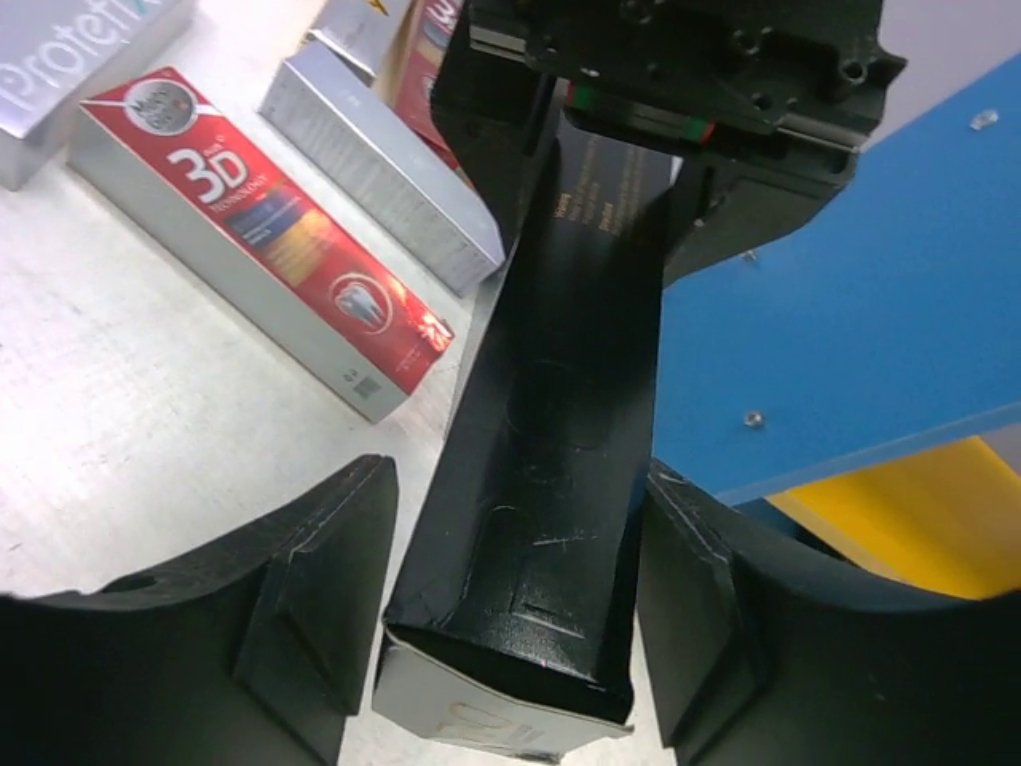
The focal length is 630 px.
Input: distance camera the paler grey box at pixel (66,48)
(in centimetres)
Output: 27.6
Input: Let me know whether the red-and-silver box at pixel (150,142) exceeds 3 centimetres in width. Write 1 for yes and 0 for no.
Output: 1
Input: Whats the length of the red-and-silver box at pixel (150,142)
(in centimetres)
Output: 19.2
Input: Tell me the distance between the camera and the silver box at pixel (316,102). (in centimetres)
Output: 35.7
Input: Measure how far the silver box at pixel (316,102) and the paler grey box at pixel (66,48) are from each other. (in centimetres)
Output: 11.9
Input: Distance, the red-and-silver box at pixel (150,142) to the black box at pixel (508,618) (centimetres)?
Output: 28.6
Input: Depth comparison between the black box at pixel (508,618) and the red-and-silver box at pixel (150,142): which is farther?
Output: red-and-silver box
